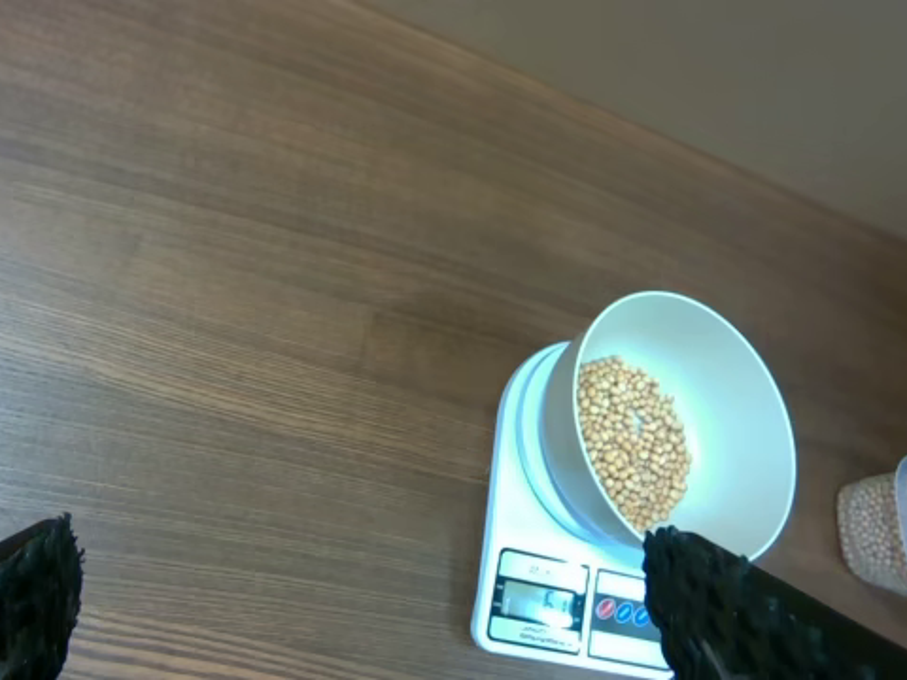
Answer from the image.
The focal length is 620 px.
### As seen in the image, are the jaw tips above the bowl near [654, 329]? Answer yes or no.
no

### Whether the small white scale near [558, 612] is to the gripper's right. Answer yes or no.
yes

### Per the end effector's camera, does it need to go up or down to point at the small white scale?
down

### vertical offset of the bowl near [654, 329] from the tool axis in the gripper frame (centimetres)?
down: 10

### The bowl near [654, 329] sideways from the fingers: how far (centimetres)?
right: 19

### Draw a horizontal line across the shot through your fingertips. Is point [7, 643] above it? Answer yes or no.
no

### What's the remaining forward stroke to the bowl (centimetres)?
30

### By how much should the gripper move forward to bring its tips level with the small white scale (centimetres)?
20

